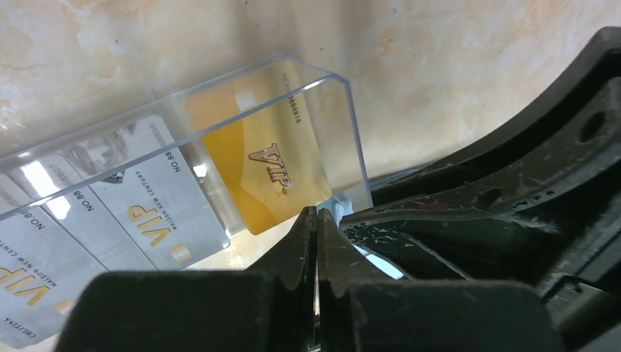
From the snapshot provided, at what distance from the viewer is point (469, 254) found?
0.122 meters

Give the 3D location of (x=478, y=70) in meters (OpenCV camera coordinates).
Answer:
(0.114, -0.073, 0.219)

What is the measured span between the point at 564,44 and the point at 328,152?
209mm

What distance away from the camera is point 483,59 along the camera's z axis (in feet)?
0.712

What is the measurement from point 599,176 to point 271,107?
125 mm

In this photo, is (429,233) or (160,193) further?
(160,193)

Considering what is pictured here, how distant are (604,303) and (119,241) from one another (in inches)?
7.64

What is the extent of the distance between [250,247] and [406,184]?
0.115 metres

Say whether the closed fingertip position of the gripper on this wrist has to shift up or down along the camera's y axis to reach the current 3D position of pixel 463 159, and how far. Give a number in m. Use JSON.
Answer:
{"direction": "up", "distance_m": 0.026}

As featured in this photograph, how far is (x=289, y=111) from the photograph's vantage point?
0.160 meters

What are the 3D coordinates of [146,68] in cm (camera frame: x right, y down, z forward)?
(-7.5, -4.8, 14.0)

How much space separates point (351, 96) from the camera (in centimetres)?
18.7

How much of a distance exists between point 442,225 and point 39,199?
6.73 inches

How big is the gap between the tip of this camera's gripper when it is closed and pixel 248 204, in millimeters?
45

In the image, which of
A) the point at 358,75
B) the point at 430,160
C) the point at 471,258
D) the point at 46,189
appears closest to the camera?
the point at 471,258

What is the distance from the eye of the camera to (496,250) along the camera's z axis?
11.3 cm

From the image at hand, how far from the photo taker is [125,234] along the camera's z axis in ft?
0.518

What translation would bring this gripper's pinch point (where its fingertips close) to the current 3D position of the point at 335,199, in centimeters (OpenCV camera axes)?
(1.3, -0.4, 6.2)

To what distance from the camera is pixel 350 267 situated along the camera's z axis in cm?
7.9

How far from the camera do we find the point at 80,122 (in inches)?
5.46

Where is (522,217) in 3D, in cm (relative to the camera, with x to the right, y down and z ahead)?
(6.0, 1.2, 9.0)

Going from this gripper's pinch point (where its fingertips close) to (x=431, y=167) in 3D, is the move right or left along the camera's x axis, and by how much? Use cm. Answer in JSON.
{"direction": "right", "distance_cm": 5.1}

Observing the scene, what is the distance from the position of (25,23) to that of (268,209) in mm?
129

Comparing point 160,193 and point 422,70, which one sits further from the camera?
point 422,70

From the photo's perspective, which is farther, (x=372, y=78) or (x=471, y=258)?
(x=372, y=78)

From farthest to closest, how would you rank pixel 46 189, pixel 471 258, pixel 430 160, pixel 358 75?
pixel 430 160 → pixel 358 75 → pixel 46 189 → pixel 471 258

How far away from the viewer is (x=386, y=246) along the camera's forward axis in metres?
0.148
